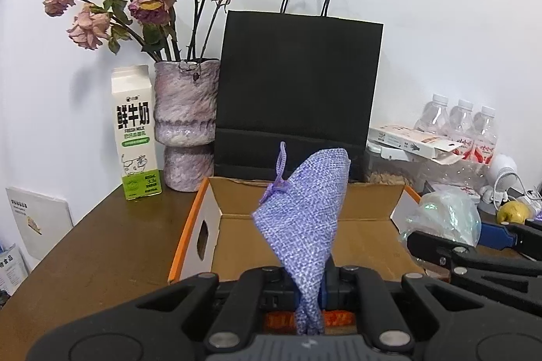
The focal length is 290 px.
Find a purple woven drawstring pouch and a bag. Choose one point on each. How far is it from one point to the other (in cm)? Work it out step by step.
Purple woven drawstring pouch: at (295, 216), depth ≈ 12.4 cm
Bag: at (297, 79), depth ≈ 43.7 cm
Difference across the image ≈ 17.8 cm
Depth difference = 43.7 − 12.4 = 31.3 cm
Total distance = √(difference across the image² + depth difference²) = √(17.8² + 31.3²) = 36.0 cm
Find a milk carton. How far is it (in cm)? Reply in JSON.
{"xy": [133, 96], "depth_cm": 39.9}
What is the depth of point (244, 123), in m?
0.466
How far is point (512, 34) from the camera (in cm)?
47.1
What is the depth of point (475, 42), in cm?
49.0
